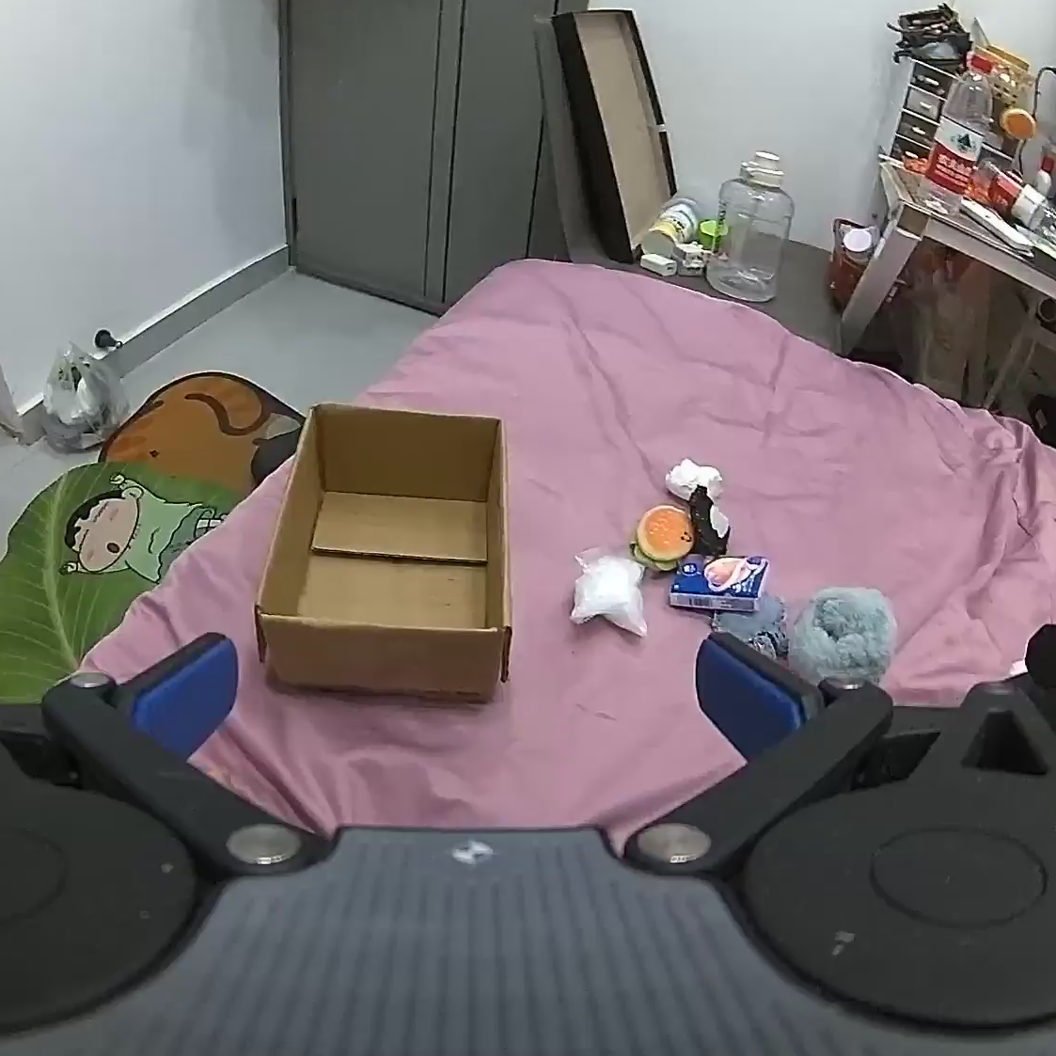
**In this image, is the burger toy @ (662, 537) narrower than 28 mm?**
No.

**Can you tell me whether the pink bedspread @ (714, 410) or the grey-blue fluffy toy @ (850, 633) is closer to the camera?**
The grey-blue fluffy toy.

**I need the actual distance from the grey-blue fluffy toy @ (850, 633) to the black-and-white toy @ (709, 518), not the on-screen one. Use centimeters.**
Approx. 16.3 cm.

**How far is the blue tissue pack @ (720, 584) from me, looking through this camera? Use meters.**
Approx. 0.503 m.

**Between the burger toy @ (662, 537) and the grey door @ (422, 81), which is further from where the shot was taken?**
The grey door.

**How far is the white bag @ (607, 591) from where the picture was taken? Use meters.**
Approx. 0.501 m.

